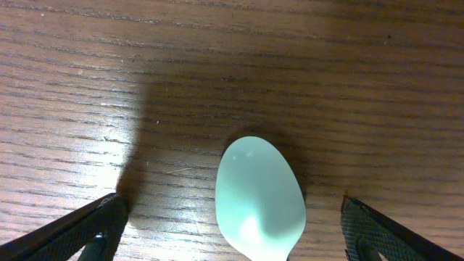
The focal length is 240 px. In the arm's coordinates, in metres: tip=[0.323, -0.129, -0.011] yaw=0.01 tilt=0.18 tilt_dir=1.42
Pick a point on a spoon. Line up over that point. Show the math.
Spoon: pixel (259, 202)
Where the gripper would land: (229, 215)
Gap right in the image ~ 0.011 m
Gap up in the image ~ 0.010 m
Image right, in the arm's axes = (cos(yaw), sin(yaw)) = (cos(0.01), sin(0.01)) = (1.000, 0.010)
Image up, in the arm's axes = (-sin(yaw), cos(yaw)) = (-0.010, 1.000)
Move = gap right * image right + gap up * image up = 0.011 * (1.000, 0.010) + 0.010 * (-0.010, 1.000) = (0.011, 0.010) m
Goal = tip + move = (0.323, -0.129) + (0.011, 0.010) = (0.334, -0.119) m
Distance to move = sqrt(0.011**2 + 0.010**2) = 0.015 m
Lined up before the move (within 0.02 m)? 0.015 < 0.02, so yes
